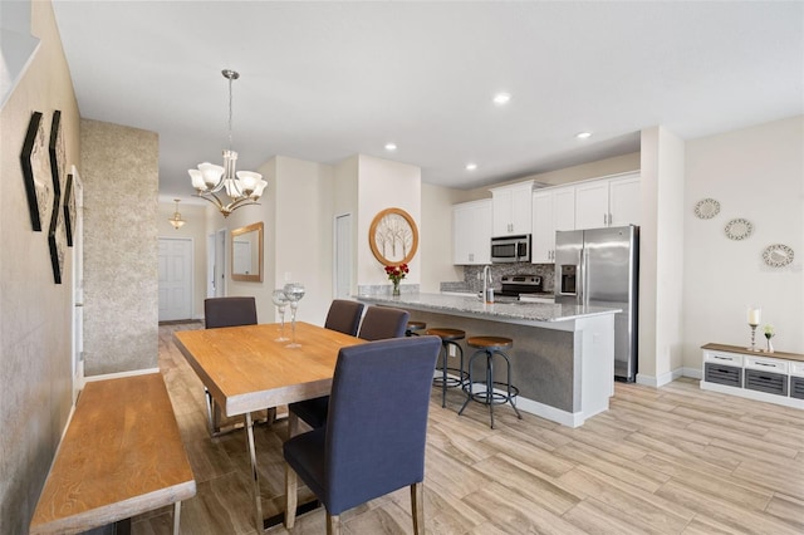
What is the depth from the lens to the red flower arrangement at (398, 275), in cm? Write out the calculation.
Opposite edges: (384, 270), (409, 270)
Physical size across the line of sight ~ 31.1 cm
Apparent size = 409 - 384 = 25 px
Focal length ~ 390 px
Distance from the camera = focal length * physical size / apparent size = 390 * 31.1 / 25 = 485.2 cm
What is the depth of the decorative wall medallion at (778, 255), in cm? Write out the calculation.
Opposite edges: (761, 255), (794, 255)
Physical size across the line of sight ~ 31.9 cm
Apparent size = 794 - 761 = 33 px
Distance from the camera = focal length * physical size / apparent size = 390 * 31.9 / 33 = 377.0 cm
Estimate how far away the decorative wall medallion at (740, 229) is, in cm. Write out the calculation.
Opposite edges: (724, 229), (753, 229)
Physical size across the line of sight ~ 30.1 cm
Apparent size = 753 - 724 = 29 px
Distance from the camera = focal length * physical size / apparent size = 390 * 30.1 / 29 = 404.8 cm
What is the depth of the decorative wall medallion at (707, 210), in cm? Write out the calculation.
Opposite edges: (693, 208), (720, 208)
Physical size across the line of sight ~ 29.5 cm
Apparent size = 720 - 693 = 27 px
Distance from the camera = focal length * physical size / apparent size = 390 * 29.5 / 27 = 426.1 cm
